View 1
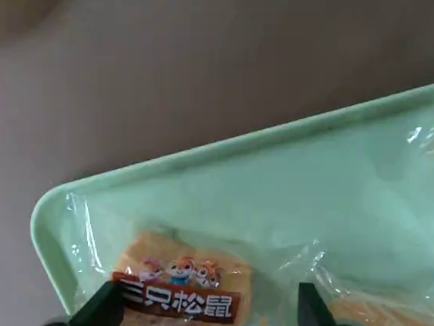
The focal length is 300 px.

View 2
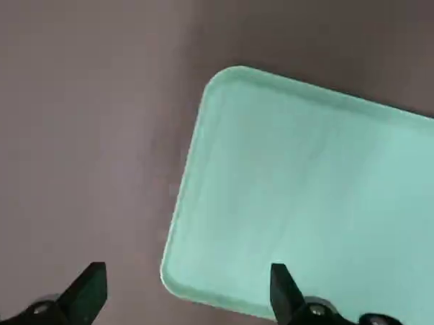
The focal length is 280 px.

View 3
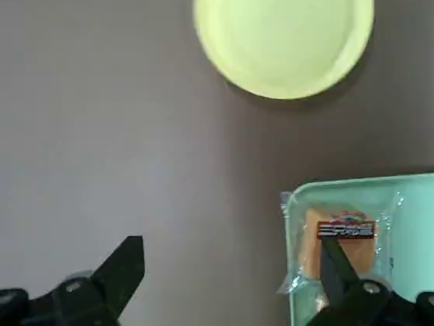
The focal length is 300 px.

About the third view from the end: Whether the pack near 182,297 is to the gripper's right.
no

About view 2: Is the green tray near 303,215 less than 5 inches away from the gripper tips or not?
no

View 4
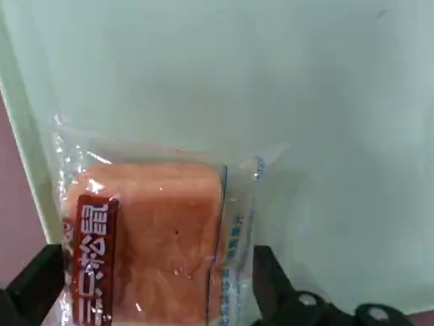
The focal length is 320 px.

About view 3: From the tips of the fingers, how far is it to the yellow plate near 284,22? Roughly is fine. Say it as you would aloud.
ten inches

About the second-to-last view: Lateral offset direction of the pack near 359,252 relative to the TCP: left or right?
right

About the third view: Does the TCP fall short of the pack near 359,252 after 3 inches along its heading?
yes

